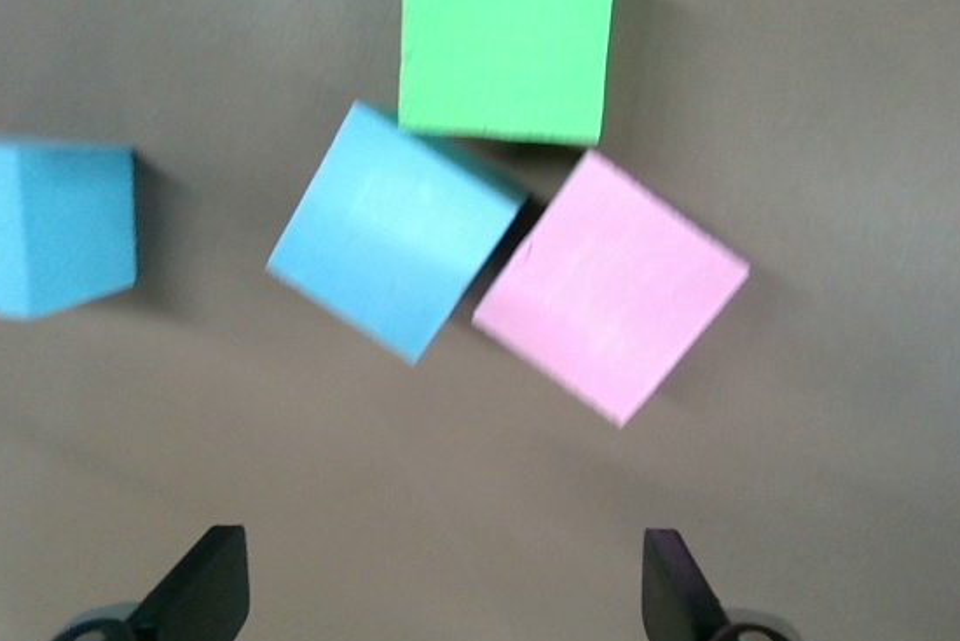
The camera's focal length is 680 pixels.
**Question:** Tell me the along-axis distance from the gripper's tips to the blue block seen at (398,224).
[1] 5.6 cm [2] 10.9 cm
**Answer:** [1] 5.6 cm

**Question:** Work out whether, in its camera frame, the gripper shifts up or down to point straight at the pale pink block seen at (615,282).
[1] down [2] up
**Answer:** [2] up

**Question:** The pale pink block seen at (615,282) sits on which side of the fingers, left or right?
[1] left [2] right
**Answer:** [2] right

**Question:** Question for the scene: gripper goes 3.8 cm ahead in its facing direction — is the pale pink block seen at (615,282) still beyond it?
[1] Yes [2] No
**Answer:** [1] Yes

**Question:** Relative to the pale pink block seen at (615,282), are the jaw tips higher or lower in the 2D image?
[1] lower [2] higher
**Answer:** [1] lower

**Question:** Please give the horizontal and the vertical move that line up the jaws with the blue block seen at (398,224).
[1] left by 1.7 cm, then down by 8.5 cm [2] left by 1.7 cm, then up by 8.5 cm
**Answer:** [2] left by 1.7 cm, then up by 8.5 cm

